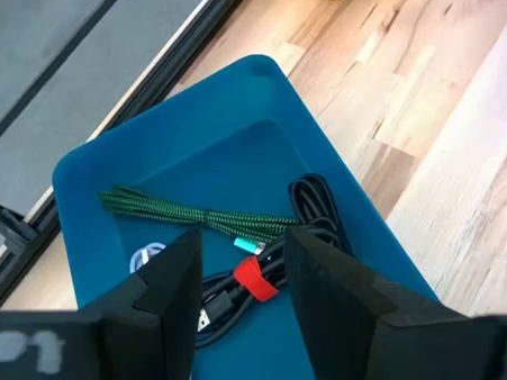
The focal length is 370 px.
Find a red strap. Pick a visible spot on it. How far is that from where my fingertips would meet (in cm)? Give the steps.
Where the fingertips would meet: pixel (247, 245), depth ≈ 11.0 cm
Red strap: pixel (247, 272), depth ≈ 23.4 cm
Ahead = object depth - fingertip depth = 23.4 - 11.0 = 12.4 cm
Right of the fingertips ≈ 1.2 cm
Down from the fingertips ≈ 4.0 cm
Distance = sqrt(ahead^2 + right^2 + down^2) = sqrt(12.4^2 + 1.2^2 + 4.0^2) = 13.1 cm
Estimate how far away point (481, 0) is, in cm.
30.1
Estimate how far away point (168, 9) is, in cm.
166.7
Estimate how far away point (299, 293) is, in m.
0.09
